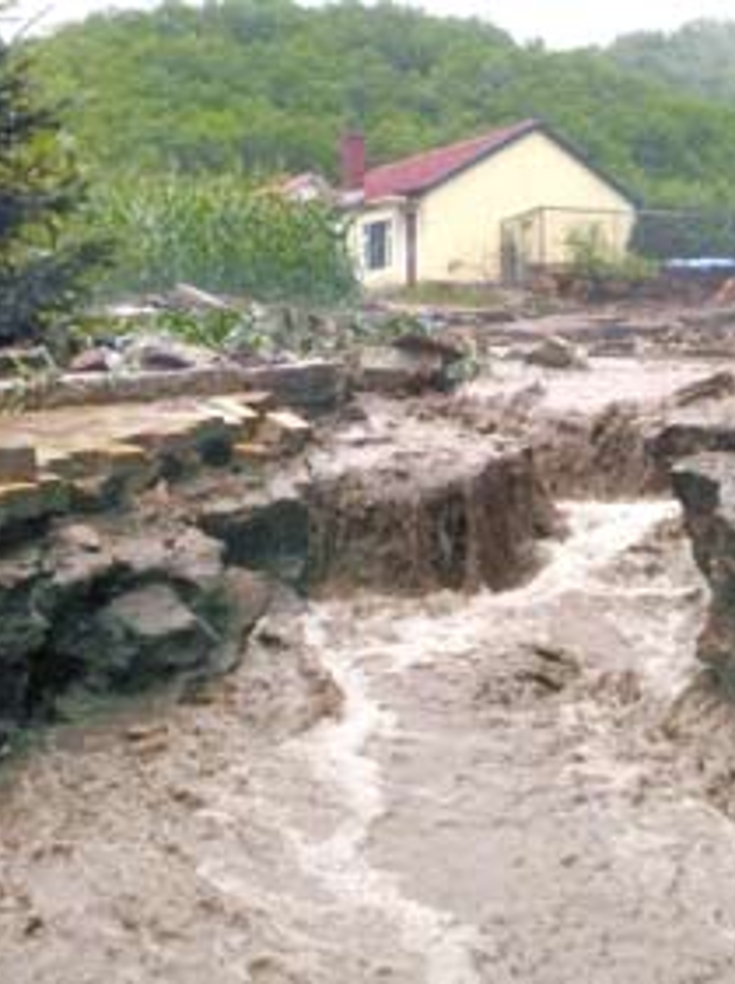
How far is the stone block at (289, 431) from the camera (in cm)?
730.9
